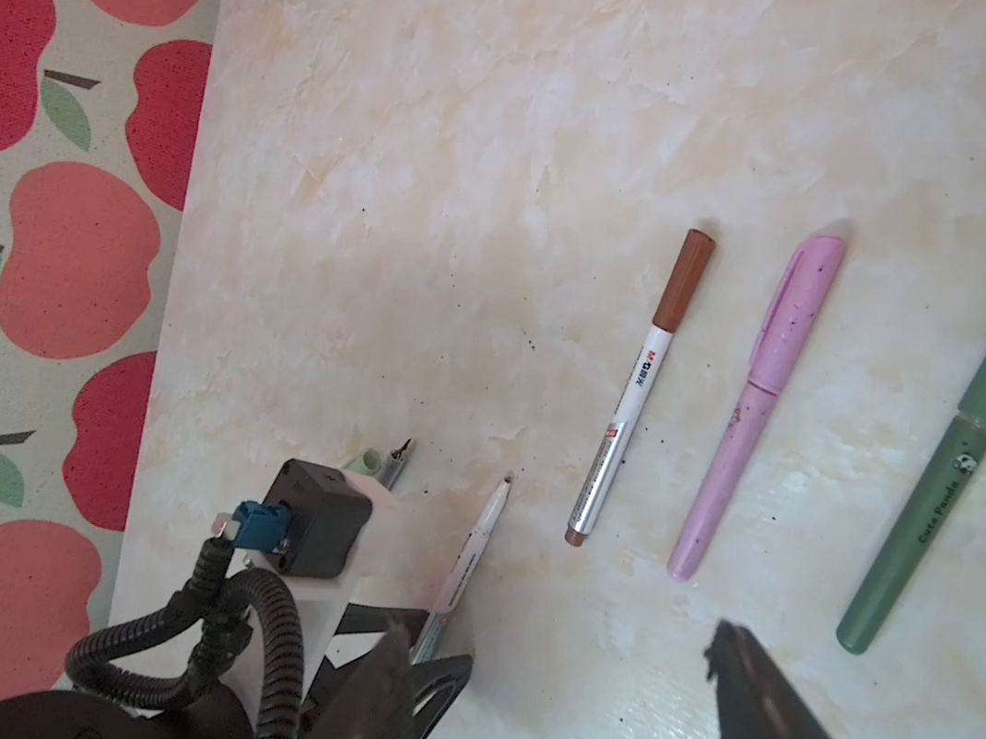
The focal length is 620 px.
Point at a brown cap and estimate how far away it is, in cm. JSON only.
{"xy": [696, 249], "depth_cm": 25.7}
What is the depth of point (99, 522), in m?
0.661
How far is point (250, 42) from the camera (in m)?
0.606
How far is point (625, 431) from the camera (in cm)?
26.9
